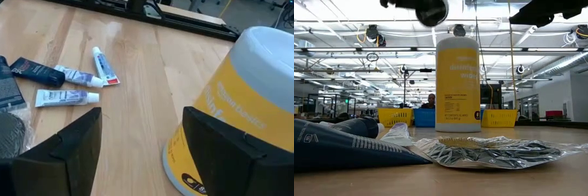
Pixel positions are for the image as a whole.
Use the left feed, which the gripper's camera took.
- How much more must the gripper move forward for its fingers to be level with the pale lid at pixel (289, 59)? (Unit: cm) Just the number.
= 7.0
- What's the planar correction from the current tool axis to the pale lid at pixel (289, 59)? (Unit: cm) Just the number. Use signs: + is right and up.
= (12.5, 1.0)
